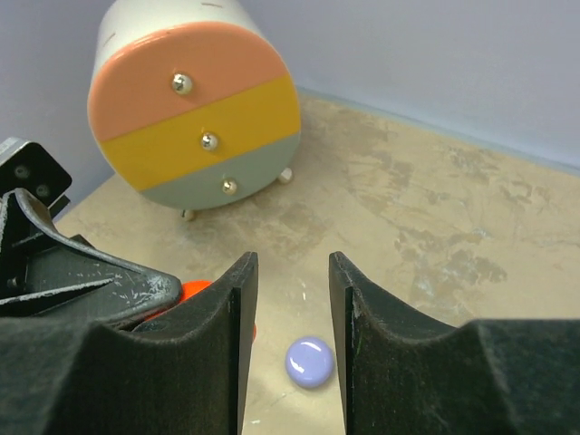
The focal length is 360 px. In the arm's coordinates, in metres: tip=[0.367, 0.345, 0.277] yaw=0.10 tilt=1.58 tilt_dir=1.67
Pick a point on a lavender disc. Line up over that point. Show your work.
Lavender disc: pixel (310, 363)
Spot straight below the gripper: (343, 402)
Gap right in the image ≈ -0.029 m
Gap up in the image ≈ 0.032 m
Image right, in the arm's axes = (cos(yaw), sin(yaw)) = (cos(0.10), sin(0.10)) = (0.995, 0.100)
Image up, in the arm's axes = (-sin(yaw), cos(yaw)) = (-0.100, 0.995)
Move = gap right · image right + gap up · image up = -0.029 · (0.995, 0.100) + 0.032 · (-0.100, 0.995) = (-0.032, 0.029) m
Goal = tip + move = (0.367, 0.345) + (-0.032, 0.029) = (0.335, 0.374) m
Distance to move = √((-0.032)² + 0.029²) = 0.043 m
Lined up before the move (within 0.02 m)? 0.043 ≥ 0.02, so no
